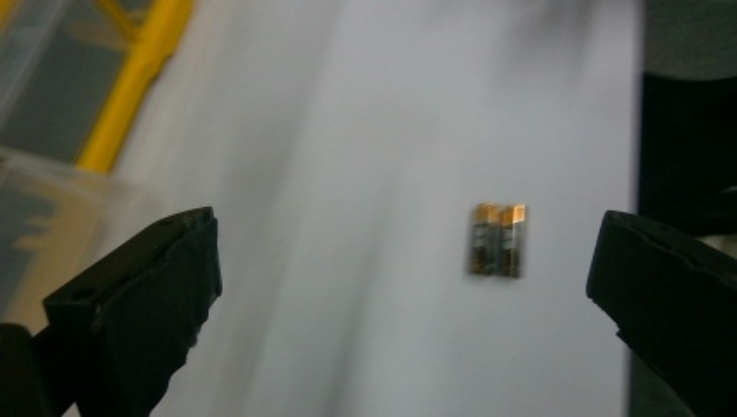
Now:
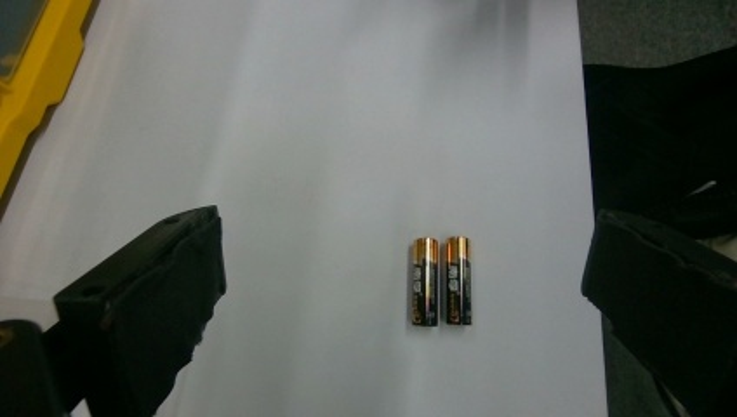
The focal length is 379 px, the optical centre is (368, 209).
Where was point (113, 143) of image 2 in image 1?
[218, 94]
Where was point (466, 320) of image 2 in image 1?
[517, 274]
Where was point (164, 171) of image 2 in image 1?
[262, 123]
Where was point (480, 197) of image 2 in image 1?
[535, 175]
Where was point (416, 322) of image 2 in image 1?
[473, 271]
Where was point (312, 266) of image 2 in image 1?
[386, 217]
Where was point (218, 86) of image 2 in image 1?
[311, 54]
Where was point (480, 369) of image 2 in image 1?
[523, 316]
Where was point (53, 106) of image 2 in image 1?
[166, 57]
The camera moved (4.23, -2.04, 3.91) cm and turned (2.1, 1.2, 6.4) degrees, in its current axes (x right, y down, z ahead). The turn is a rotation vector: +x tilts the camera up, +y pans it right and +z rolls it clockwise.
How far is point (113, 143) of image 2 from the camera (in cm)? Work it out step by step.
In image 1: (218, 94)
Lens distortion: small
Without the rotation = (218, 94) rotated by (-2.1, -1.2, -6.4) degrees = (199, 126)
Parallax in x = 199 - 113 = 86 px
Pixels from centre = 199 - 368 = -169 px
Depth = (focal length * move right - pixels from centre * move ahead) / parallax = (379 * 4.23 - (-169) * 3.91) / 86 = (1603.17 - (-660.79)) / 86 = 2263.96 / 86 = 26.3 cm
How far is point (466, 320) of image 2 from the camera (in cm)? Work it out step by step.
In image 1: (517, 274)
Lens distortion: small
Without the rotation = (517, 274) rotated by (-2.1, -1.2, -6.4) degrees = (516, 271)
Parallax in x = 516 - 466 = 50 px
Pixels from centre = 516 - 368 = 148 px
Depth = (focal length * move right - pixels from centre * move ahead) / parallax = (379 * 4.23 - 148 * 3.91) / 50 = (1603.17 - 578.68) / 50 = 1024.49 / 50 = 20.5 cm
